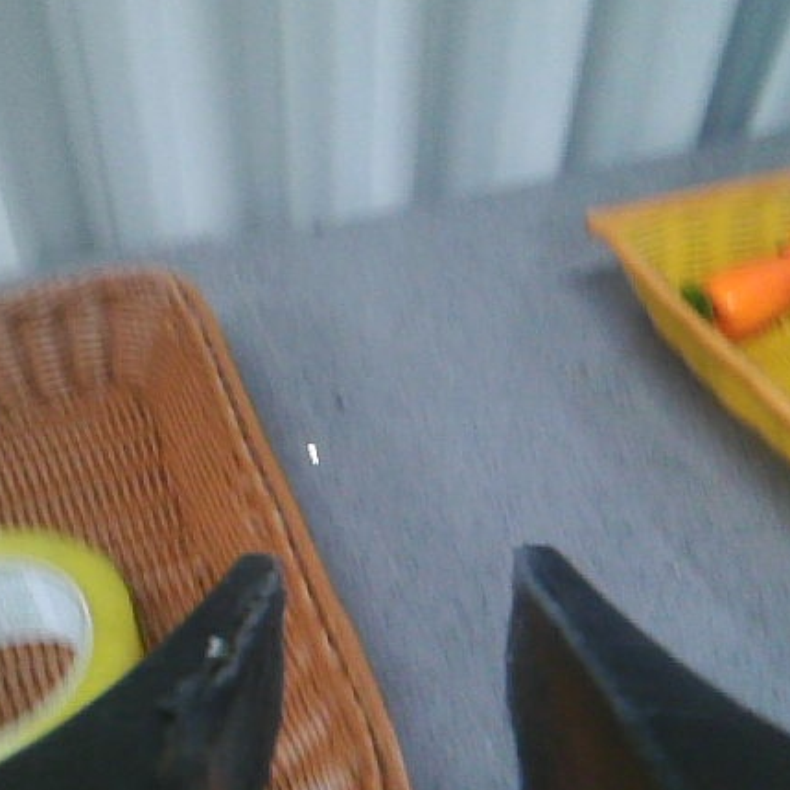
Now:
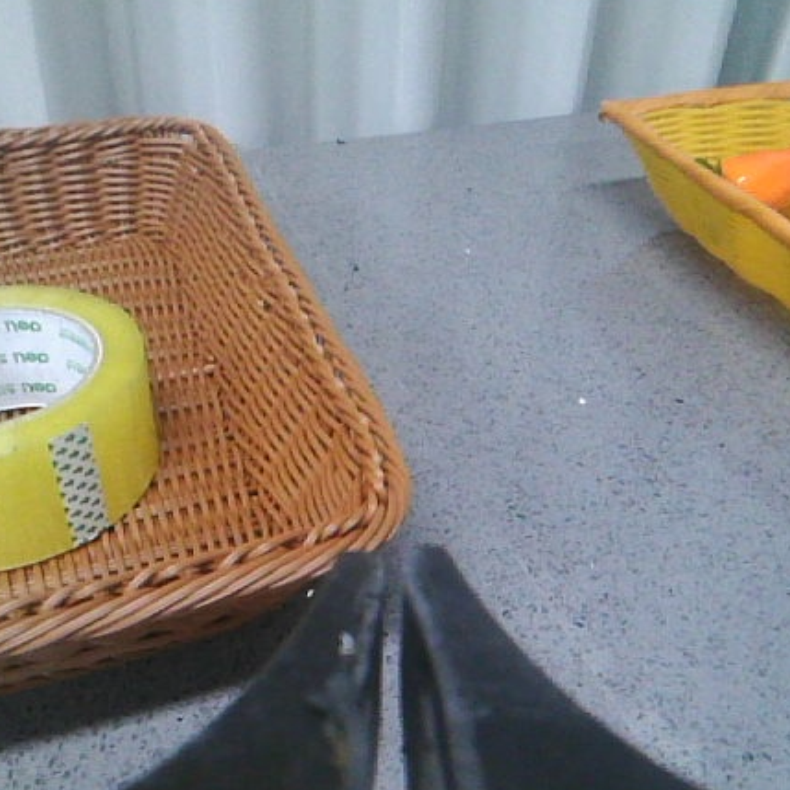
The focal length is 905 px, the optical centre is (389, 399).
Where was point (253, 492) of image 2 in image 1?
hidden
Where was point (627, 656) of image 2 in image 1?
out of view
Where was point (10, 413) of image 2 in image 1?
[2, 656]
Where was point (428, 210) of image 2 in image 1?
[410, 319]
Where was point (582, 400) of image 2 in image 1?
hidden
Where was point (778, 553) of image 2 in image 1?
hidden
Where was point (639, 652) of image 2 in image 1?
out of view
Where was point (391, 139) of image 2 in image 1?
[368, 219]
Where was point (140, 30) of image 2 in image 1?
[103, 125]
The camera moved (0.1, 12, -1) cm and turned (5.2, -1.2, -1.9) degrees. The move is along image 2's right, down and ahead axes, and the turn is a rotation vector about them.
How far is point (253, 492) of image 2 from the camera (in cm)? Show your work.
In image 1: hidden, so can't triangulate
Estimated depth ≈ 34.4 cm
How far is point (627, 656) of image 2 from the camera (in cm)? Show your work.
In image 1: out of view, so can't triangulate
Estimated depth ≈ 30.8 cm
